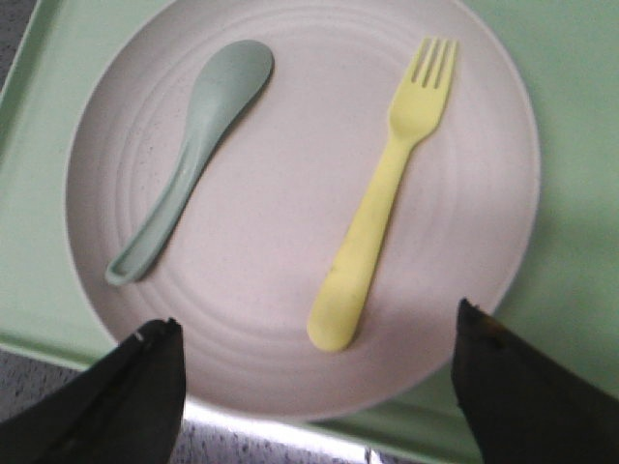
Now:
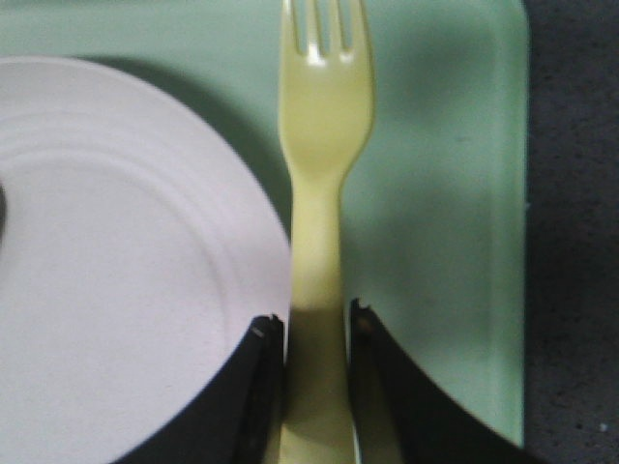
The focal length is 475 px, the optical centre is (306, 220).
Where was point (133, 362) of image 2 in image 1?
[347, 198]
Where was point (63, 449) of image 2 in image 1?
[270, 260]
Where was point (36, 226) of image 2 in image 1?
[289, 86]
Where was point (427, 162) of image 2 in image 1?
out of view
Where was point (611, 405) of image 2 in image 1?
out of view
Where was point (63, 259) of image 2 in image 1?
[305, 113]
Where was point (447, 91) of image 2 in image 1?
out of view
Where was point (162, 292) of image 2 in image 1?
[381, 147]
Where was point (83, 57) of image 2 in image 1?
out of view
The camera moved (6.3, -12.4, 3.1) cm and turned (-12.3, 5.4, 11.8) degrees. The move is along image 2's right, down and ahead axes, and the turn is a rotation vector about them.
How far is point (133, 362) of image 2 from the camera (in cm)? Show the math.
Same point in image 1: (347, 198)
Lens distortion: small
Without the rotation = (347, 198) rotated by (12.3, -5.4, -11.8) degrees = (287, 90)
Parallax in y = 90 - 362 = -272 px
Pixels from centre = 90 - 220 = -130 px
Depth = (focal length · move down - pixels from centre · move ahead) / parallax = (475 · (-12.4) - (-130) · 3.1) / (-272) = (-5890 - (-403)) / (-272) = -5487 / (-272) = 20.2 cm
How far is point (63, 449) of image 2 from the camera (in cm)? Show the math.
Same point in image 1: (270, 260)
Lens distortion: small
Without the rotation = (270, 260) rotated by (12.3, -5.4, -11.8) degrees = (223, 169)
Parallax in y = 169 - 449 = -280 px
Pixels from centre = 169 - 220 = -51 px
Depth = (focal length · move down - pixels from centre · move ahead) / parallax = (475 · (-12.4) - (-51) · 3.1) / (-280) = (-5890 - (-158.1)) / (-280) = -5731.9 / (-280) = 20.5 cm
